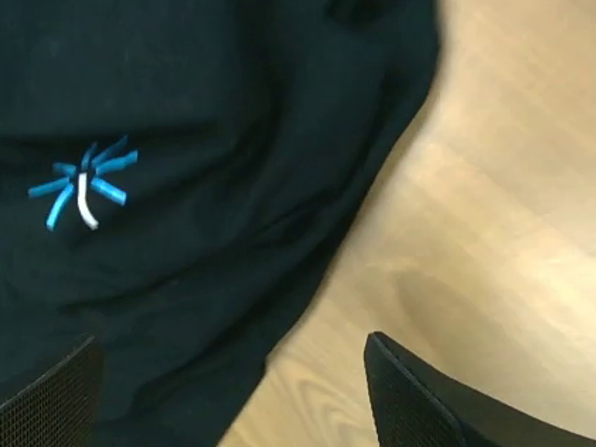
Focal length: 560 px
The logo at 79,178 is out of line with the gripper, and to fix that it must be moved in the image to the right.
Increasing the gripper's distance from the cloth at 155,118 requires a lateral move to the right.
